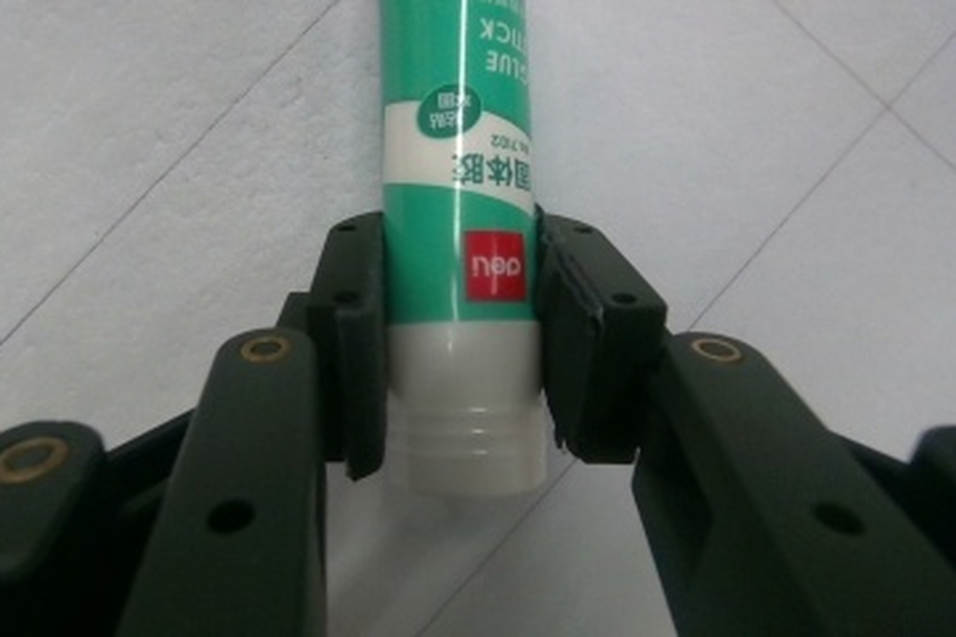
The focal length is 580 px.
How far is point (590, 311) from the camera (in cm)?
7.2
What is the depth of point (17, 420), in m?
0.104
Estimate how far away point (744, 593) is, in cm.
5.3
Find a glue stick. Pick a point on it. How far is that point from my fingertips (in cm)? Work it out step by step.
Where the fingertips would meet: at (445, 293), depth ≈ 10.8 cm
Glue stick: at (463, 335), depth ≈ 7.9 cm
Ahead = object depth - fingertip depth = 7.9 - 10.8 = -2.9 cm
Right of the fingertips ≈ 0.1 cm
Down from the fingertips ≈ 0.7 cm
Distance = sqrt(ahead^2 + right^2 + down^2) = sqrt((-2.9)^2 + 0.1^2 + 0.7^2) = 3.0 cm
